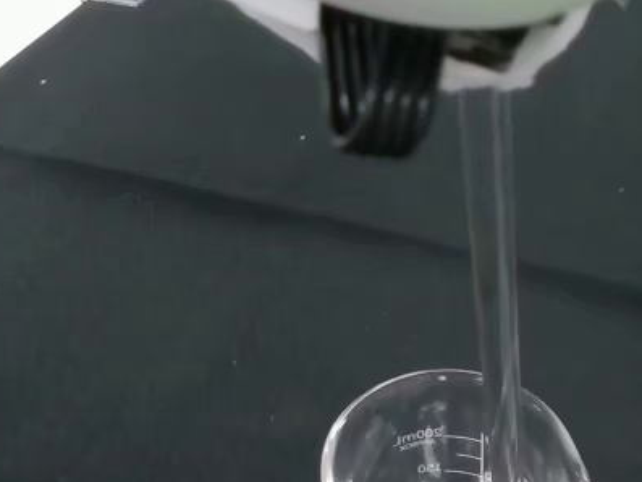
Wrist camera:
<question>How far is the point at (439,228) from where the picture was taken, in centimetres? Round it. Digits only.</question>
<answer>49</answer>
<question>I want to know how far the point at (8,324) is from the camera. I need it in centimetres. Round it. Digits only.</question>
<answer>46</answer>
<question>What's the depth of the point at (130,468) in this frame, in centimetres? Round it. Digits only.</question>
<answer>39</answer>
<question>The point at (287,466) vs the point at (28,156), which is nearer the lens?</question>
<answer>point at (287,466)</answer>
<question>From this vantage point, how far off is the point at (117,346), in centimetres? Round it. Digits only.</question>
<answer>44</answer>
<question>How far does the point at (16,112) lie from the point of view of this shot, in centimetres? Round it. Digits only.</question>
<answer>60</answer>
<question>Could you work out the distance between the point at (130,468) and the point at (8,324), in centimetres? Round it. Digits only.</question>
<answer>11</answer>
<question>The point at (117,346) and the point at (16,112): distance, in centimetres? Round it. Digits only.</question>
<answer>23</answer>
